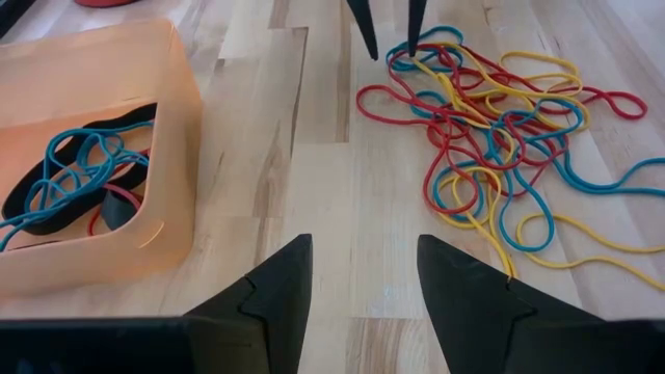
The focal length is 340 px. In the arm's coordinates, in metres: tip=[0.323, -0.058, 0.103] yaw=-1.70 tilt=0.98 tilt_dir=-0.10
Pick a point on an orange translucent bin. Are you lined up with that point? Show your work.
Orange translucent bin: pixel (79, 77)
Going straight down, the gripper lands at: (362, 327)
Offset right in the picture ≈ -0.227 m
Offset up in the picture ≈ 0.189 m
Picture right, in the arm's axes = (cos(yaw), sin(yaw)) = (cos(-1.70), sin(-1.70)) = (-0.129, -0.992)
Picture up, in the arm's axes = (-sin(yaw), cos(yaw)) = (0.992, -0.129)
Move = offset right · picture right + offset up · picture up = -0.227 · (-0.129, -0.992) + 0.189 · (0.992, -0.129) = (0.217, 0.201) m
New position = tip + move = (0.323, -0.058) + (0.217, 0.201) = (0.540, 0.143) m
Length of the move = √(0.217² + 0.201²) = 0.296 m
Lined up (within 0.02 m)? 0.296 ≥ 0.02, so no
